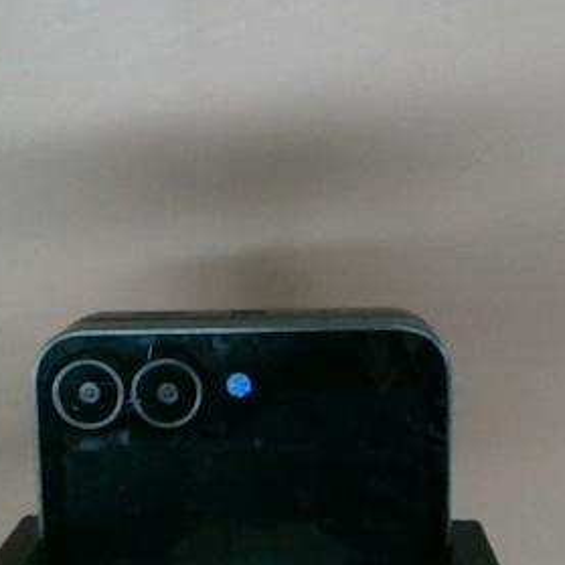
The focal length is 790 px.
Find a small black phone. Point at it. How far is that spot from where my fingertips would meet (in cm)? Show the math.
Where the fingertips would meet: pixel (250, 548), depth ≈ 16.4 cm
Small black phone: pixel (246, 464), depth ≈ 13.9 cm
Forward = object depth − fingertip depth = 13.9 − 16.4 = -2.5 cm
Right of the fingertips ≈ 0.1 cm
Down from the fingertips ≈ -2.5 cm
Straight-line distance = √(forward² + right² + down²) = √((-2.5)² + 0.1² + (-2.5)²) = 3.5 cm
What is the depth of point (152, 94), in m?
0.237
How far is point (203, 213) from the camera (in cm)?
24.7
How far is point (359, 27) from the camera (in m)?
0.236
